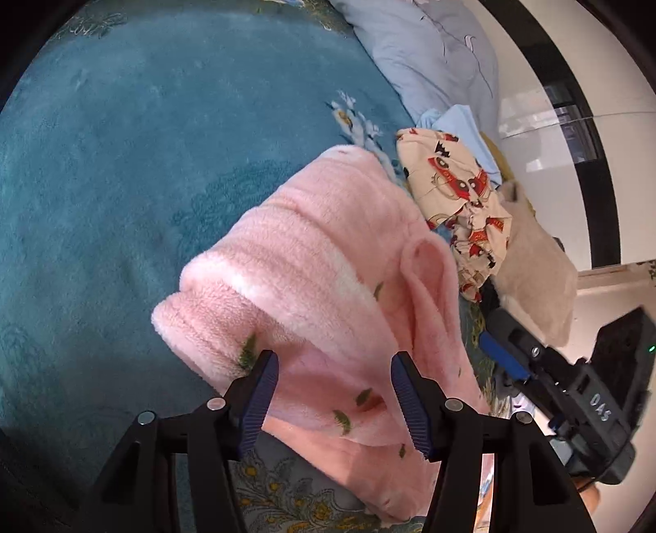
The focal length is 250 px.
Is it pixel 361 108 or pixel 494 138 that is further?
pixel 494 138

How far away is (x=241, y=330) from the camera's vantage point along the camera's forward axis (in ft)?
0.324

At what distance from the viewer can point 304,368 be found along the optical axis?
0.122 m

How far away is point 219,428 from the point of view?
0.210ft

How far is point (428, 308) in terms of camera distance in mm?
172

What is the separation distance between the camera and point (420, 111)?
0.385 meters

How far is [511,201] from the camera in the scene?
407 mm

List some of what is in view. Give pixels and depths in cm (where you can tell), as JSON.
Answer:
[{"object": "teal floral bedspread", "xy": [123, 164]}, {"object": "beige sweater", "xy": [529, 267], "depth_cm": 38.7}, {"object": "pink fleece garment", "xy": [320, 267], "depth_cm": 11.2}]

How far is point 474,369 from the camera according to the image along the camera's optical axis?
16.60 inches

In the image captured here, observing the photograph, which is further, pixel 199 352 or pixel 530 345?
pixel 530 345

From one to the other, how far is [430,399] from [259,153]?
207 millimetres

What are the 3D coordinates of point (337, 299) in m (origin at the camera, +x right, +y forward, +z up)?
(0.003, 0.114, -0.005)

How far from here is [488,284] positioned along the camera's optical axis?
1.399 feet

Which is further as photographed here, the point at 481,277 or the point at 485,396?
the point at 485,396

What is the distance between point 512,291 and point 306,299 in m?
0.456

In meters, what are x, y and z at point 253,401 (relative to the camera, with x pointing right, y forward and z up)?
(-0.027, 0.078, -0.039)

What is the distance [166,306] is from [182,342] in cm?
1.8

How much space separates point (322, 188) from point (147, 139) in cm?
13.5
